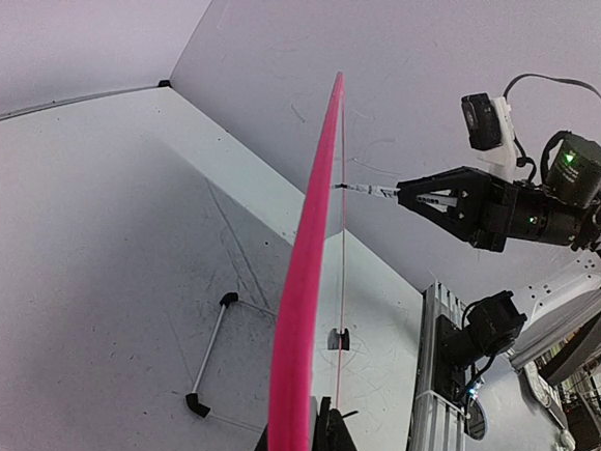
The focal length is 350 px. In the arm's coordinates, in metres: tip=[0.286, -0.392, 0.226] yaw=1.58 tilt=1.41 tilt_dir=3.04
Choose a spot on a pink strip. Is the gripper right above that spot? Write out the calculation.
Pink strip: at (293, 336)
Going straight down, the gripper lands: below the picture
Gap right in the picture: about -0.029 m
Gap up in the picture: about -0.008 m, ignoring height (the point only appears above the landing spot because of the viewpoint)
Picture right, in the arm's axes = (cos(yaw), sin(yaw)) = (cos(1.58), sin(1.58)) = (-0.009, 1.000)
Picture up, in the arm's axes = (-sin(yaw), cos(yaw)) = (-1.000, -0.009)
Move = gap right * picture right + gap up * picture up = -0.029 * (-0.009, 1.000) + (-0.008) * (-1.000, -0.009) = (0.008, -0.029) m
Target = tip + move = (0.286, -0.392) + (0.008, -0.029) = (0.294, -0.421) m
Distance to move = sqrt(0.008^2 + (-0.029)^2) = 0.030 m
Lined up (within 0.02 m)? 0.030 >= 0.02, so no
